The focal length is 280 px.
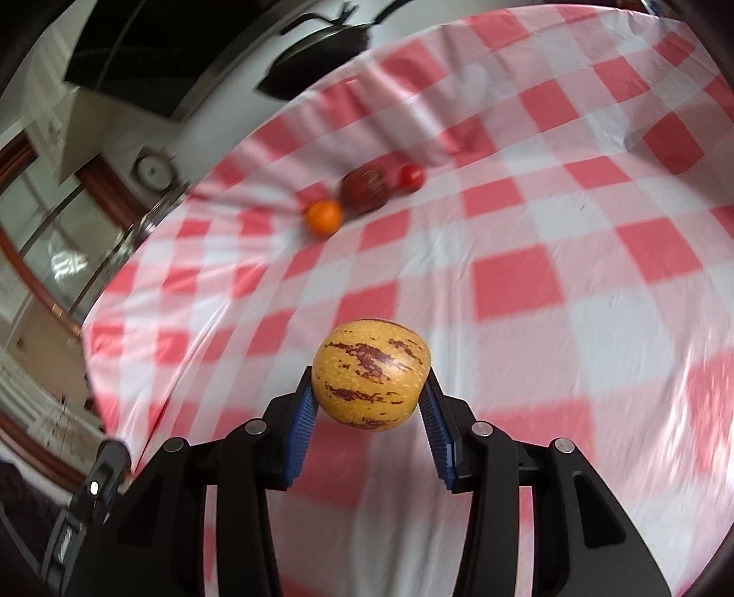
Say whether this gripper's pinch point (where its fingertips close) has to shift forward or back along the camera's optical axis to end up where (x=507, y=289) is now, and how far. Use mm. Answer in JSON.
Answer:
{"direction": "forward", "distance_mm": 32}

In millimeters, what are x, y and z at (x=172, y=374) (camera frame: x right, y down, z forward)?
(-277, 98, 321)

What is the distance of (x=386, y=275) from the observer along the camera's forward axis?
0.23 meters

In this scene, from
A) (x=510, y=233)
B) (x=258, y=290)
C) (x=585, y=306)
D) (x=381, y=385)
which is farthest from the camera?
(x=258, y=290)

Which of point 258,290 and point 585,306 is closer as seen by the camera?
point 585,306

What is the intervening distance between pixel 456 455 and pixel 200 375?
33.9cm

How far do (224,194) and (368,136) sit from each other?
0.846 ft

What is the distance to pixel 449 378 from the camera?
0.475ft

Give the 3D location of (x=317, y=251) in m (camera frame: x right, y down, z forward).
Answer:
(-0.062, -0.065, 0.338)

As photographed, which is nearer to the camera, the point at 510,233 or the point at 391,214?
the point at 510,233

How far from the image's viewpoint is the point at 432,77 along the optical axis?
0.23m

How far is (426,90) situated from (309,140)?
0.16 metres

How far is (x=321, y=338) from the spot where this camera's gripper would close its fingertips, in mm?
104

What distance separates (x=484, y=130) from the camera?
0.26m

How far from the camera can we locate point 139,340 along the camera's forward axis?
12.11 inches

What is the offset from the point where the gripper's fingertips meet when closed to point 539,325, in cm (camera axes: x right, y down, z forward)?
(9.2, -2.5, 0.5)

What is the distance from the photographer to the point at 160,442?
0.857ft

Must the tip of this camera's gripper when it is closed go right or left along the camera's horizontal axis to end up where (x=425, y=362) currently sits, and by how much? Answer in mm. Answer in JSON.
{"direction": "right", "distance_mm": 20}

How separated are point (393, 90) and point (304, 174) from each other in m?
0.17

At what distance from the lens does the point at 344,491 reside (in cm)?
12.9

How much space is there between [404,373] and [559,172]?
246 millimetres

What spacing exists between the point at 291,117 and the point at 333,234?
0.545 feet

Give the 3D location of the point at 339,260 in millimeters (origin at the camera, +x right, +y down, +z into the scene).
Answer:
(-31, -46, 295)

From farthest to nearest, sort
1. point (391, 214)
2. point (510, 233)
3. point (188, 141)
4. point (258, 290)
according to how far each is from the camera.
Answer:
point (188, 141)
point (258, 290)
point (391, 214)
point (510, 233)

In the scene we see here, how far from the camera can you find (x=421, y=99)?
0.25 metres

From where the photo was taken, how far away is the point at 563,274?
0.468 feet

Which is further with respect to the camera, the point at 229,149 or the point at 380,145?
the point at 229,149
